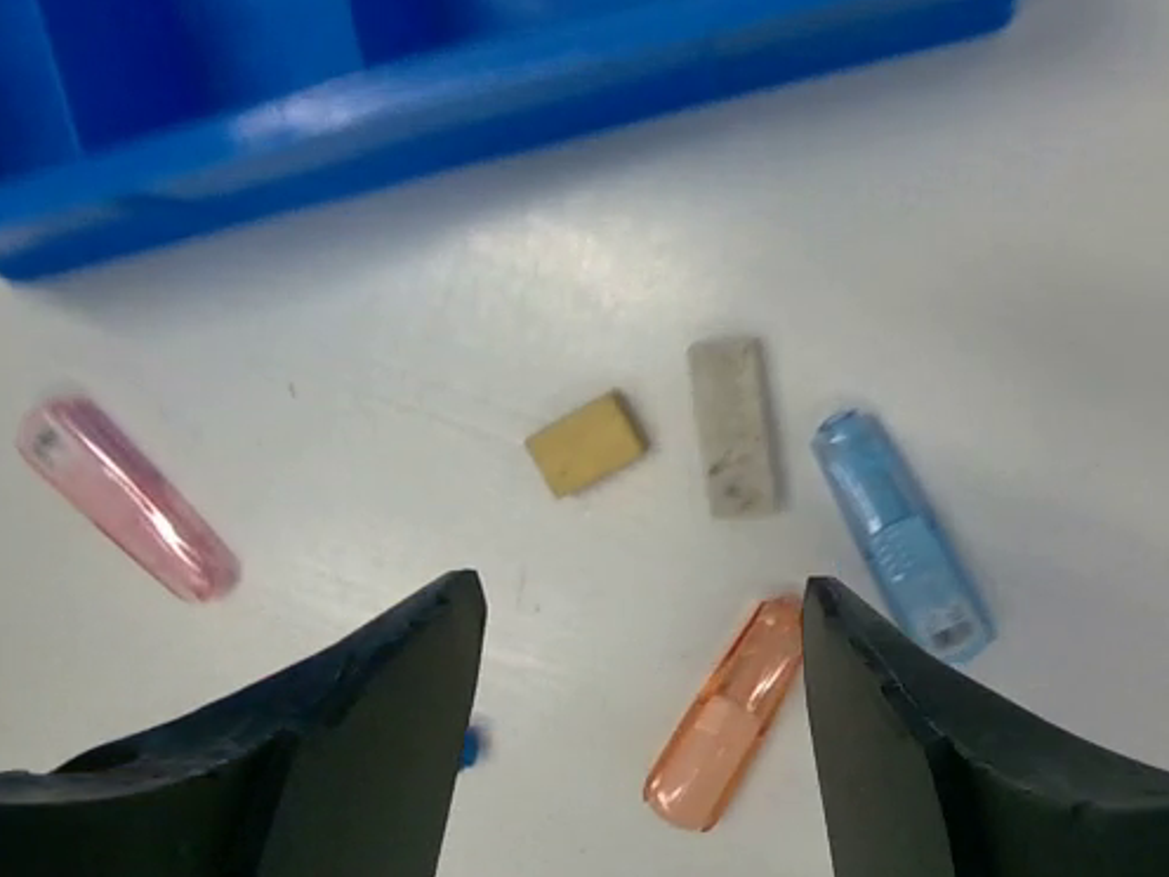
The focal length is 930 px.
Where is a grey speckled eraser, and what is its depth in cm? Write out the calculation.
Position in the image: (729, 380)
Opposite edges: (723, 337), (744, 515)
Size in the image = √((744 - 723)² + (515 - 337)²) = 179 px
Real size ≈ 5.6 cm
Depth = focal length · real size / size in the image = 930 · 5.6 / 179 = 29.1 cm
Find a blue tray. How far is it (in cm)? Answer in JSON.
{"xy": [121, 86], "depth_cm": 26.2}
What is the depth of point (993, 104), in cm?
26.7
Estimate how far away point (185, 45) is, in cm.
29.0
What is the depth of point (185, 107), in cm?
28.5
